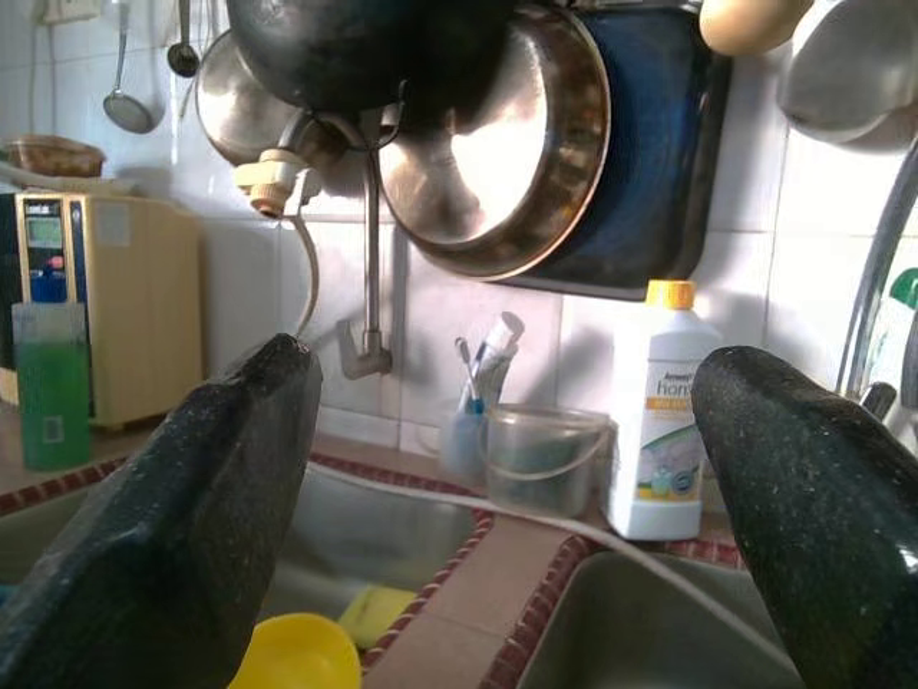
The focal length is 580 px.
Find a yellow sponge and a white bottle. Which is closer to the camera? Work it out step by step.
Yellow sponge: at (377, 606), depth: about 58.8 cm
White bottle: at (651, 503), depth: about 48.8 cm
Compare the depths: 48.8 < 58.8
Closer to the camera: white bottle
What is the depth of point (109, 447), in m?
0.650
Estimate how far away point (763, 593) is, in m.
0.079
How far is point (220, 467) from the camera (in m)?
0.062
